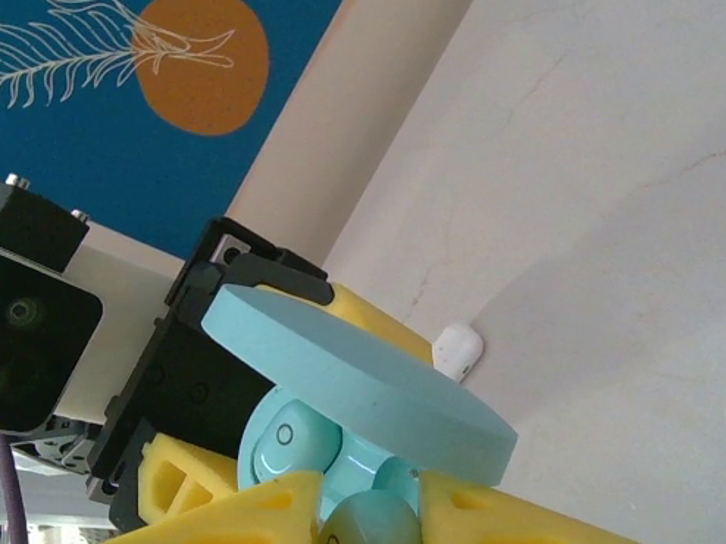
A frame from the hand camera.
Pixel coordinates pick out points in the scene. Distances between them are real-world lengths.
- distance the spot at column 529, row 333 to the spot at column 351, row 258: 29.4 cm
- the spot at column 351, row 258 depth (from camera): 72.1 cm
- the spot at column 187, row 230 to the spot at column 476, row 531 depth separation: 66.0 cm
